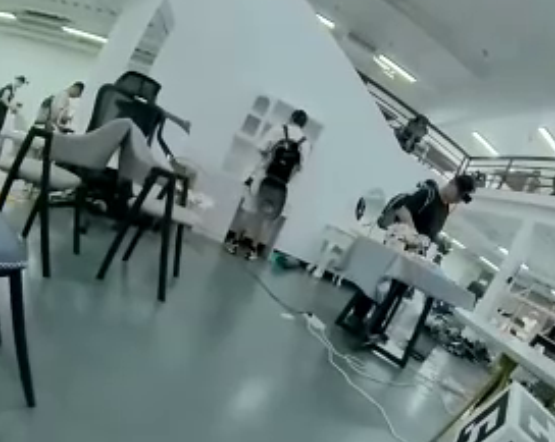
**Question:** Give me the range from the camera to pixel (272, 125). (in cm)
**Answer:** Its depth is about 430.5 centimeters.

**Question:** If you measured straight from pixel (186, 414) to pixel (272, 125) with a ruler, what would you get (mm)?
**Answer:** My estimate is 3940 millimeters.

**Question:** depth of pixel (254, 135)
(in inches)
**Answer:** 168.6 inches, roughly.

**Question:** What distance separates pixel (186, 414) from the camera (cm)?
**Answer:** The camera is 85.4 centimeters from pixel (186, 414).

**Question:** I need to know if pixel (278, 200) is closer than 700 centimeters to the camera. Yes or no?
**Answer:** Yes.

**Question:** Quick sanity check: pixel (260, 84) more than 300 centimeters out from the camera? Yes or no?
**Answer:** Yes.

